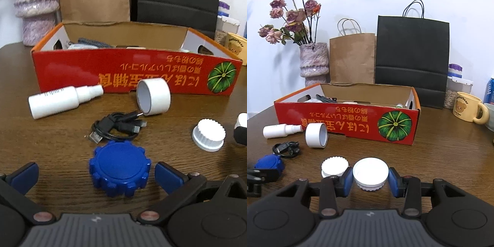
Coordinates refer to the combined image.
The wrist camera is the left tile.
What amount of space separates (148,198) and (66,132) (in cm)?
11.5

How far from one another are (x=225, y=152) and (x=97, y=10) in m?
0.475

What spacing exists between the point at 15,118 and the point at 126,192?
0.172 metres

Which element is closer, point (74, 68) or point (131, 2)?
point (74, 68)

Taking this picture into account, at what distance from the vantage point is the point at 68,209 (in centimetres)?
13.2

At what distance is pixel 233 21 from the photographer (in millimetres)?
444

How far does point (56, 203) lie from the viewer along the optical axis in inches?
5.30

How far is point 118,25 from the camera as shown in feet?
1.309

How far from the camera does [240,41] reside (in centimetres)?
41.7

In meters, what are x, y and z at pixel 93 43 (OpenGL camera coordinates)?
(-0.051, 0.146, -0.306)

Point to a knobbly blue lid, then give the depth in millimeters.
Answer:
(120,169), 143 millimeters

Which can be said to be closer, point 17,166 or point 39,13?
point 17,166

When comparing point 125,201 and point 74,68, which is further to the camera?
point 74,68

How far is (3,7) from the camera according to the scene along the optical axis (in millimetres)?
433

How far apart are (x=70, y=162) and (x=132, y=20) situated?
46.8 centimetres

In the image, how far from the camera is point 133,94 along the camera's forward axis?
267 mm

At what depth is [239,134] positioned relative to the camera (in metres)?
0.177

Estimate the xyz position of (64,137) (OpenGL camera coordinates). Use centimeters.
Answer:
(-6.4, -1.5, -19.4)
